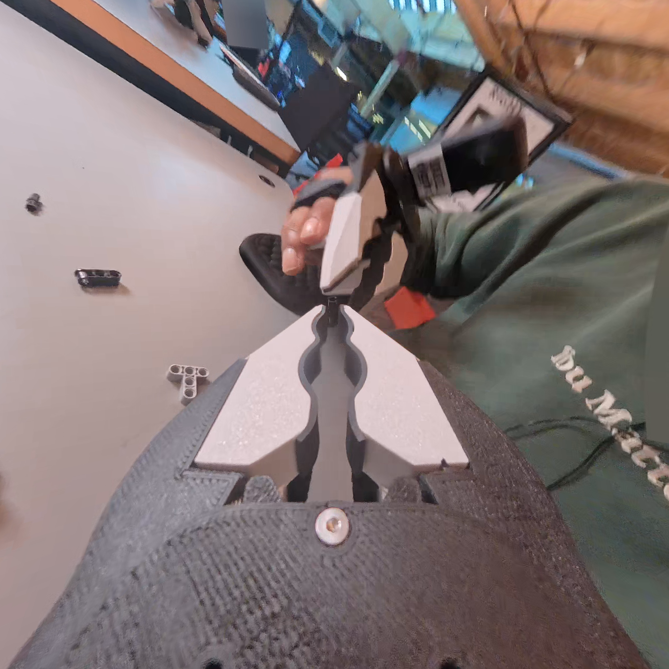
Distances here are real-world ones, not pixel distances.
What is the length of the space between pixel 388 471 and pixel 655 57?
17.350 ft

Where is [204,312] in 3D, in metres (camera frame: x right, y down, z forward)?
(-0.106, -0.018, 0.228)

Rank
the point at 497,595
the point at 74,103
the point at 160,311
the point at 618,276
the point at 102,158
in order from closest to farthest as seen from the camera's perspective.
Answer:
1. the point at 497,595
2. the point at 160,311
3. the point at 618,276
4. the point at 102,158
5. the point at 74,103

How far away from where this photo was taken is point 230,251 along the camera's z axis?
0.308 metres

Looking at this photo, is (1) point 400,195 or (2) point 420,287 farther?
(2) point 420,287

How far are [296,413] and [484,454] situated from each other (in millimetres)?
47

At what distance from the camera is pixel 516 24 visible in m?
3.653

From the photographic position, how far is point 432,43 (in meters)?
4.857

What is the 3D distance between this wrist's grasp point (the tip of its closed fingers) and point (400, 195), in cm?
12.2

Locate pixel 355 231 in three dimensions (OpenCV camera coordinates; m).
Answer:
(0.012, -0.059, 0.160)

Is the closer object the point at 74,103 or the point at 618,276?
the point at 618,276

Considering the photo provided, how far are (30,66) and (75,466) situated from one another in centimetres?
45.1

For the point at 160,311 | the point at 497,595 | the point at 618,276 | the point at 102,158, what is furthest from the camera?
the point at 102,158

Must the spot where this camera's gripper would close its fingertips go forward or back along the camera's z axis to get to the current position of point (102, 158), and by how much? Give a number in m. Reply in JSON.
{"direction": "forward", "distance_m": 0.125}

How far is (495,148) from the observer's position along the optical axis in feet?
0.630

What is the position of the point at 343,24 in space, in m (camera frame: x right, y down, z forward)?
(0.158, -5.316, 4.808)

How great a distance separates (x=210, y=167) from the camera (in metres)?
0.424

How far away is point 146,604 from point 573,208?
0.399 m

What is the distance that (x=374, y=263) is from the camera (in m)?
0.191

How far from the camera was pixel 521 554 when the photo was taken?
5.0 centimetres

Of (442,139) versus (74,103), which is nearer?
(442,139)

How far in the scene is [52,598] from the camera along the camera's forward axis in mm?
98

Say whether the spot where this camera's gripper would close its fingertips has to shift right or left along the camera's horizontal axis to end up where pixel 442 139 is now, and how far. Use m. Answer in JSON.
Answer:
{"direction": "right", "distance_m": 0.082}

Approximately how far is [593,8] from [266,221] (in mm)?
4923

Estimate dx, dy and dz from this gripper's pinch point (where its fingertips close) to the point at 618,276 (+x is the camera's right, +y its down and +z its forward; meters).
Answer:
(0.234, -0.033, 0.079)

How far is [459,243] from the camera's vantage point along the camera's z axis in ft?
1.223

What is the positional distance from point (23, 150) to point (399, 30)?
7189 millimetres
